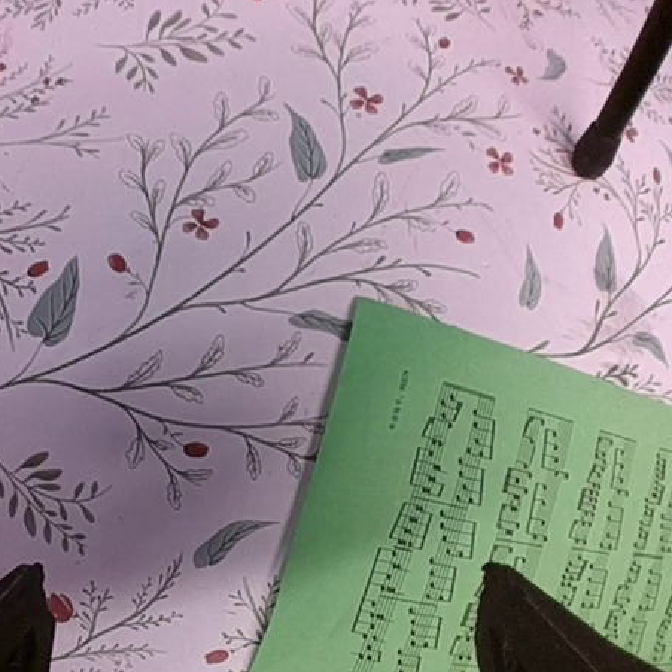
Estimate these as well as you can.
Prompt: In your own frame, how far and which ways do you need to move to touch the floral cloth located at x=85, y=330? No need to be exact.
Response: left 6 cm, then up 2 cm, then forward 10 cm

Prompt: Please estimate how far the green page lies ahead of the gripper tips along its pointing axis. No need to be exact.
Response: 8 cm

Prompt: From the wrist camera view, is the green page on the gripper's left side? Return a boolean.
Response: false

